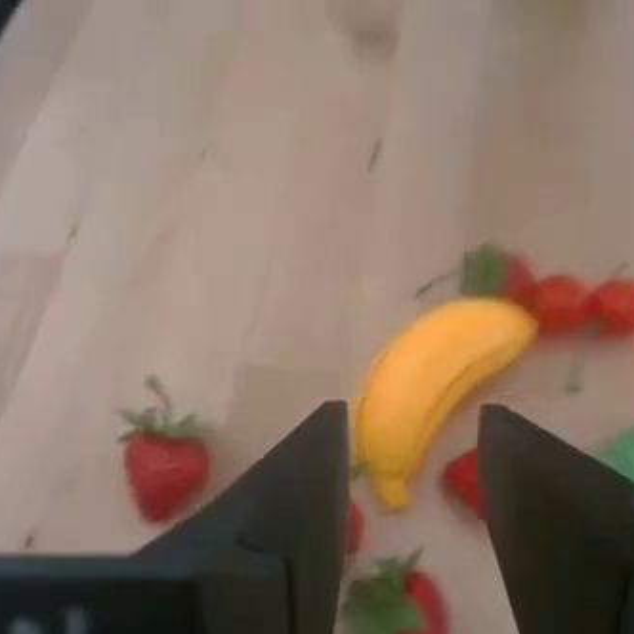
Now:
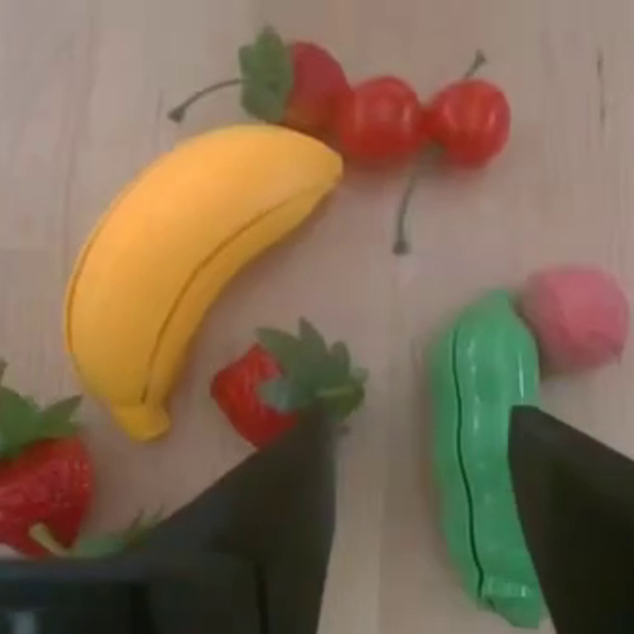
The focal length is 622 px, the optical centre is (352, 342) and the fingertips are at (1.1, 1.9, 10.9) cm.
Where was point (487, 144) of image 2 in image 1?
out of view
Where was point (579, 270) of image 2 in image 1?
out of view
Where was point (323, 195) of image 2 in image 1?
[524, 347]
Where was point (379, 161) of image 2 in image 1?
[558, 328]
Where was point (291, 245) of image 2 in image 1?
[495, 382]
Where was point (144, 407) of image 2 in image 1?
[401, 482]
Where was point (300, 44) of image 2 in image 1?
[507, 254]
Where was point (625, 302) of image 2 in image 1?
out of view
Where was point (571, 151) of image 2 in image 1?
out of view
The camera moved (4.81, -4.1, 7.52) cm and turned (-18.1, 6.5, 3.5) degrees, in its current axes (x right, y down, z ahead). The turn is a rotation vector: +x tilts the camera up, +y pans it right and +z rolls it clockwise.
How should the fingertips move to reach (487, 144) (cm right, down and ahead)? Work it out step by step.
Same point in image 1: out of view, so can't triangulate
Depth: about 18.4 cm
Right of the camera = (x - centre x) * depth / focal length = (487 - 352) * 18.4 / 622 = 4.0 cm
Down from the camera = (y - centre y) * depth / focal length = (144 - 342) * 18.4 / 622 = -5.9 cm
Offset = (right, down, depth) - fingertips = (4.0, -5.9, 18.4) - (1.1, 1.9, 10.9) = (2.9, -7.8, 7.5) cm
Is that point where the fingertips would close? no
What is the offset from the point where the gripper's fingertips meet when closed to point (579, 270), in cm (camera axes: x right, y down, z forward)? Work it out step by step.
Same point in image 1: out of view, so can't triangulate
Depth: about 18.0 cm
Right of the camera = (x - centre x) * depth / focal length = (579 - 352) * 18.0 / 622 = 6.6 cm
Down from the camera = (y - centre y) * depth / focal length = (270 - 342) * 18.0 / 622 = -2.1 cm
Offset = (right, down, depth) - fingertips = (6.6, -2.1, 18.0) - (1.1, 1.9, 10.9) = (5.5, -4.0, 7.1) cm
Is that point where the fingertips would close? no
